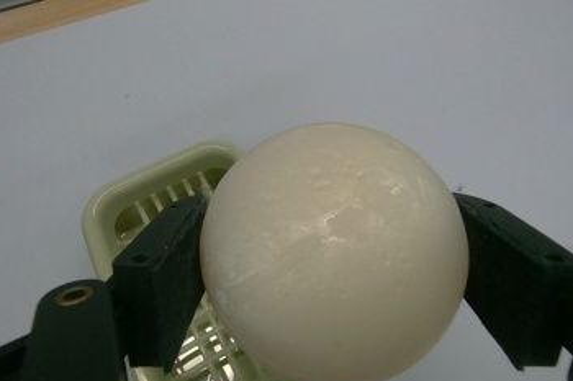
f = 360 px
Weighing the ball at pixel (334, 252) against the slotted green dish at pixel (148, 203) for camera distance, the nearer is the ball.
